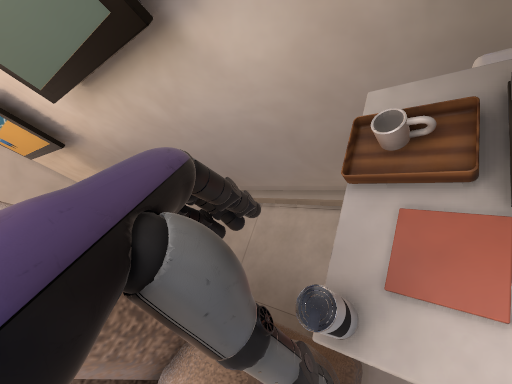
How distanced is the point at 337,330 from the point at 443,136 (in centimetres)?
32.7

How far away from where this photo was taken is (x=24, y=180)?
339.4cm

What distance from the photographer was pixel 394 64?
2.325 feet

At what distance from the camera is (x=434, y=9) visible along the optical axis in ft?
1.871

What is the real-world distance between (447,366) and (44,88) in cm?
163.2

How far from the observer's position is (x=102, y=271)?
0.094 m

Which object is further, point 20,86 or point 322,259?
point 20,86

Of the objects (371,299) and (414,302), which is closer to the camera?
(414,302)

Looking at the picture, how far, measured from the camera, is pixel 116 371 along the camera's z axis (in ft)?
1.317

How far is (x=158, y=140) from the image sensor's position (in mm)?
1633

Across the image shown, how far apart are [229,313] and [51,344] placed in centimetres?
7.8

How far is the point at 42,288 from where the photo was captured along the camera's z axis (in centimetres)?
7.6

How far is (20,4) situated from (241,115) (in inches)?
29.73

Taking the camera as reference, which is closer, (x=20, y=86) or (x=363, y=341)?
(x=363, y=341)

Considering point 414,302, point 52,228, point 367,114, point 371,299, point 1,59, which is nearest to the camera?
point 52,228

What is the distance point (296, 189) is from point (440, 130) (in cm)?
120.6

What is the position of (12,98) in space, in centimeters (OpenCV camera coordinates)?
(-166.0, -63.7, 179.7)

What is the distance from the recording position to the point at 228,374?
389 mm

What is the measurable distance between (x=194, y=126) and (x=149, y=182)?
1269 millimetres

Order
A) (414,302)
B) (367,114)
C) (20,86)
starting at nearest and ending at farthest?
(414,302) → (367,114) → (20,86)

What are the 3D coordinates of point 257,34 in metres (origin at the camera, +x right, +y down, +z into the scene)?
(0.004, -0.455, 0.762)

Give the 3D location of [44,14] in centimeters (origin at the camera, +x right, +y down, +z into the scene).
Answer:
(-62.2, -52.2, 77.5)

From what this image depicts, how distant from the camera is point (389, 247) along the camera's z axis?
37.5 cm
